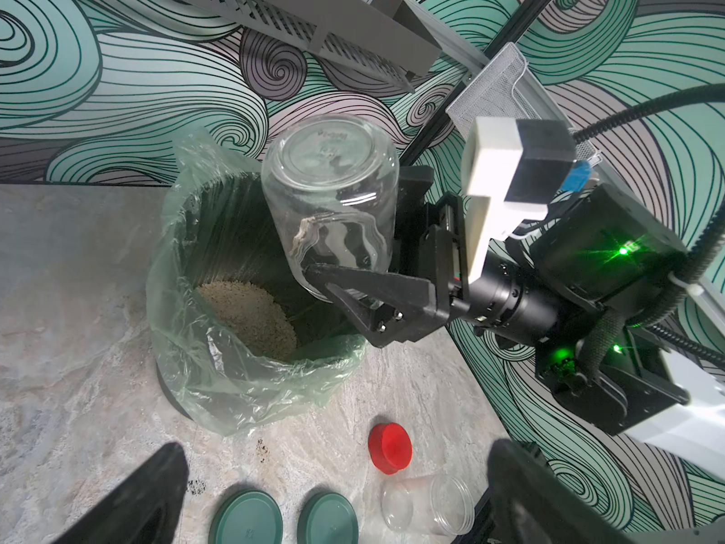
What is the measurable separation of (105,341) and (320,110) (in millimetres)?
518

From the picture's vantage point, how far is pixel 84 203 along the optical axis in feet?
1.40

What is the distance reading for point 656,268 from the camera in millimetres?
199

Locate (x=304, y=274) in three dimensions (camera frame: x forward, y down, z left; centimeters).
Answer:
(20.6, 0.2, 4.1)

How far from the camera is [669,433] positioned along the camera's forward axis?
22.6cm

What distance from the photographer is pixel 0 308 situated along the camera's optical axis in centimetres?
31.5

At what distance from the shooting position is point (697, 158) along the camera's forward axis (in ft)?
1.77

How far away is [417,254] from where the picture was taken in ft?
0.74

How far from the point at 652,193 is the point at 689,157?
0.06 meters

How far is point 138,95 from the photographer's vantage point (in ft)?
1.37

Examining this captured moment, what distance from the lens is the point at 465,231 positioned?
0.701 ft

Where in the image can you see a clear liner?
(199, 376)

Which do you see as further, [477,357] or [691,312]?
[477,357]

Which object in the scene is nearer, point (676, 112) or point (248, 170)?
point (248, 170)

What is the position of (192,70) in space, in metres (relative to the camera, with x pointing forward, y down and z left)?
(0.431, -0.276, 0.250)

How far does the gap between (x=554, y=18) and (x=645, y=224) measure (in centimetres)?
63.5

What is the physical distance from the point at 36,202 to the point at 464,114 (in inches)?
30.00

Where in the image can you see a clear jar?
[331,188]

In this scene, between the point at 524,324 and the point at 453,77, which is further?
the point at 453,77
